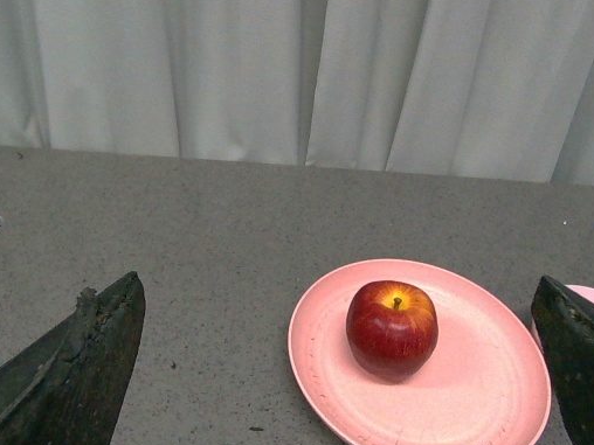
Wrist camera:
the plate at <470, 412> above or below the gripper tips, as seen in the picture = below
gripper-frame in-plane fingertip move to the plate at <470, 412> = 14 centimeters right, 28 centimeters down
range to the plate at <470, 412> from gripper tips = 35 centimeters
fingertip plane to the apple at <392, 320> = 20 centimeters
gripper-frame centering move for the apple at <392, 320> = 7 centimeters right, 20 centimeters down
